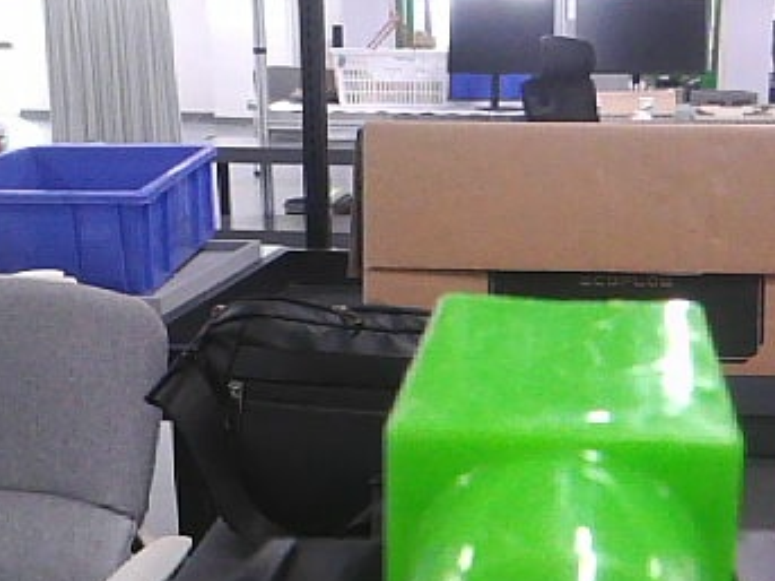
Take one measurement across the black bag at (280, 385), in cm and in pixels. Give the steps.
True span ≈ 17.4 cm
Opposite edges: (241, 532), (304, 299)
Span in pixels = √((304 − 241)² + (532 − 299)²) = 241 px
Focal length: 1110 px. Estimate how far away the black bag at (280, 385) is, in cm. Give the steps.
Distance = focal length × true span ÷ span in pixels = 1110 × 17.4 ÷ 241 = 80.1 cm
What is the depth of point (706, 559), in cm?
8.5
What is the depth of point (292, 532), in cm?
81.4
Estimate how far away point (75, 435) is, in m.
1.185
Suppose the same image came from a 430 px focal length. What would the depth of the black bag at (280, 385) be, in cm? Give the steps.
Distance = focal length × true span ÷ span in pixels = 430 × 17.4 ÷ 241 = 31.0 cm
